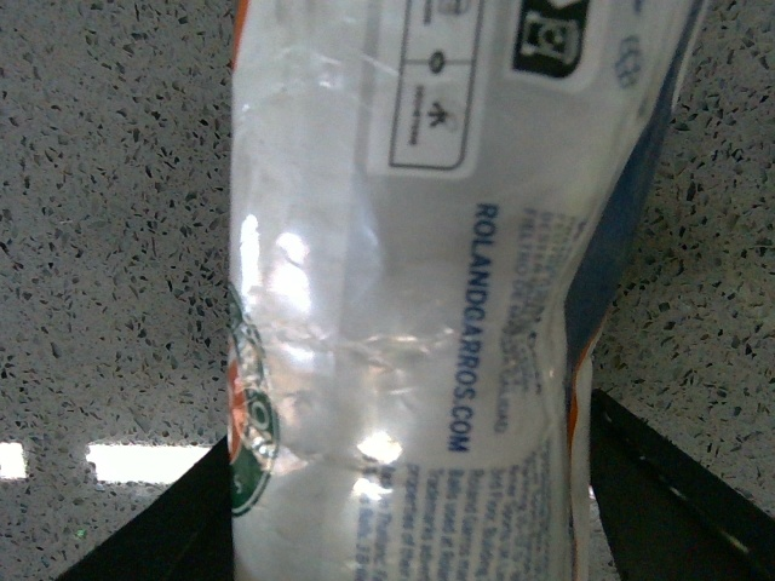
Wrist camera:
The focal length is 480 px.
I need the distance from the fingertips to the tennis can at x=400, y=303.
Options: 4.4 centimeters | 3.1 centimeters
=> 4.4 centimeters
